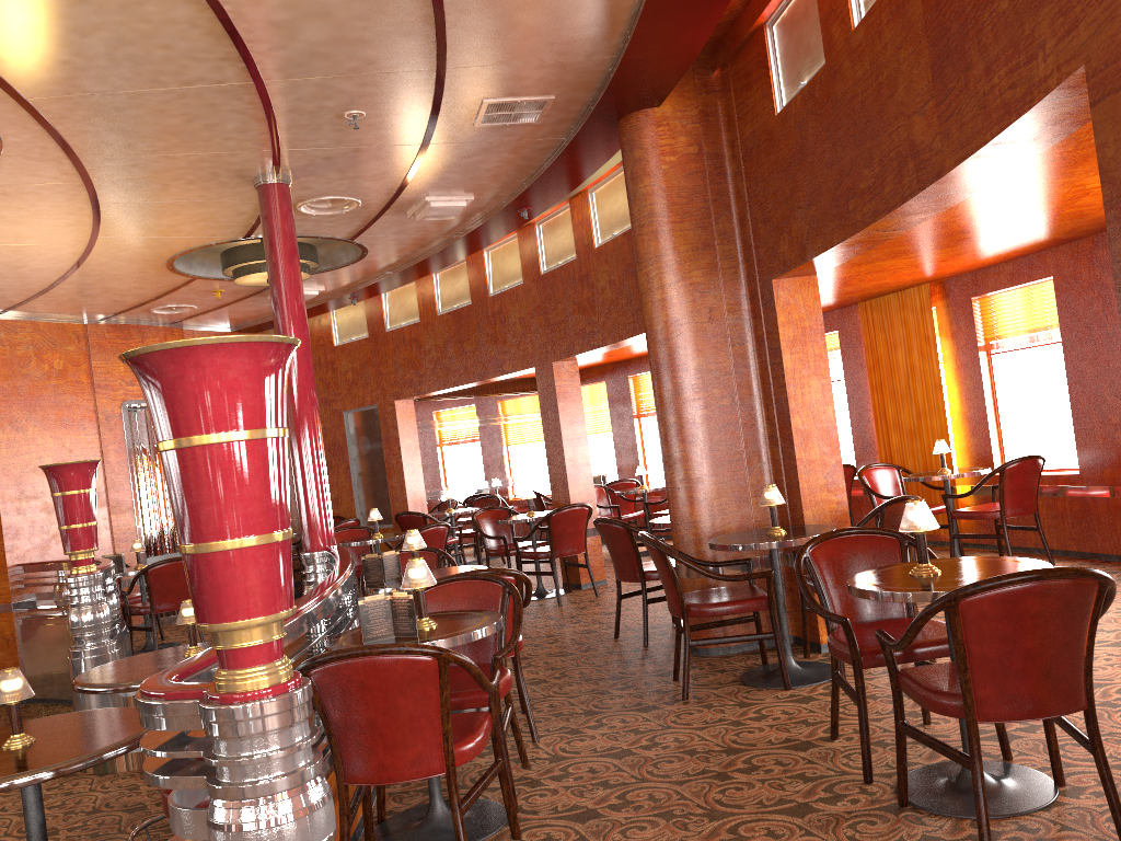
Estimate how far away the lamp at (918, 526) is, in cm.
326.7
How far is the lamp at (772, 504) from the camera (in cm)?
493.1
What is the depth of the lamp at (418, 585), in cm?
350.4
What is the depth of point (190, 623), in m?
4.504
